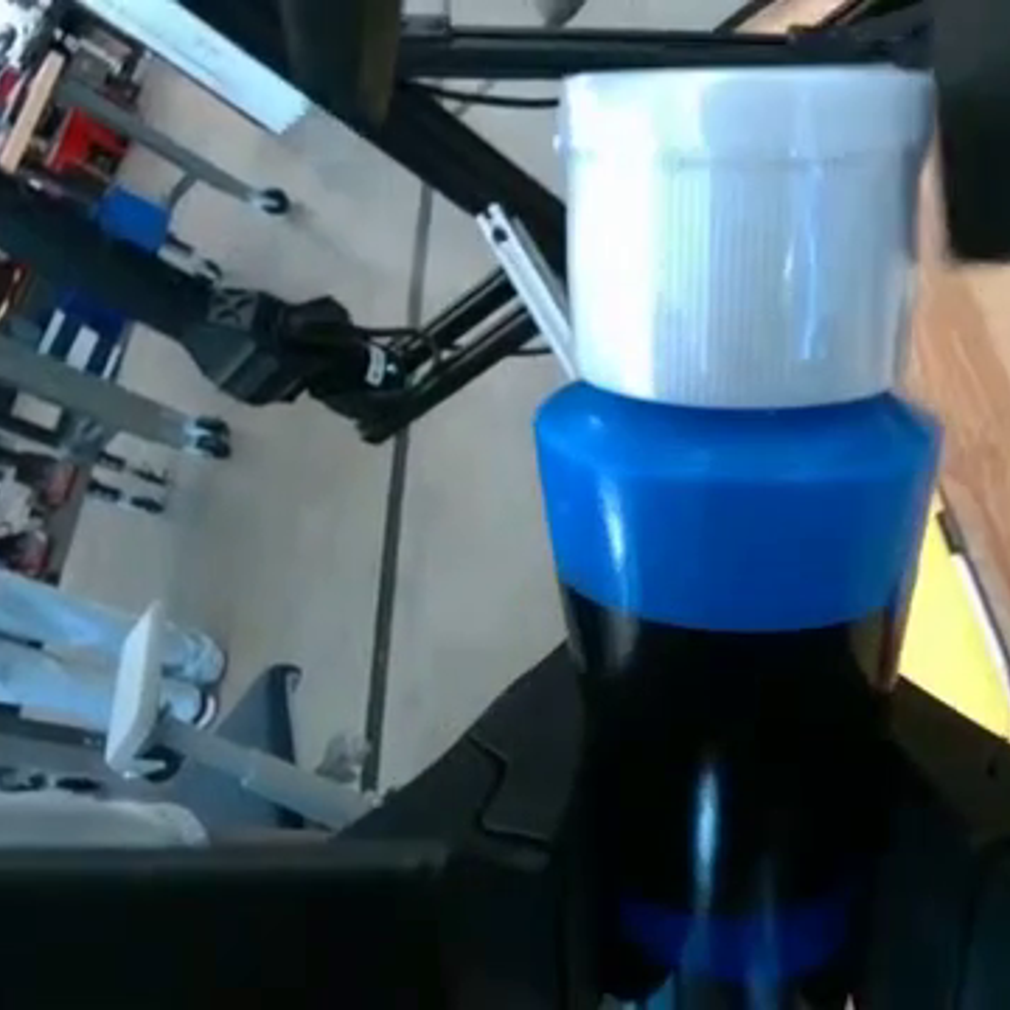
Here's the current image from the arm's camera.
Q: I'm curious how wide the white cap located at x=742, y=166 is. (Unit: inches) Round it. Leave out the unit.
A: 1
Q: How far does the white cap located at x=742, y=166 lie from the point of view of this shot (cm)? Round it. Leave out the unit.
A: 6
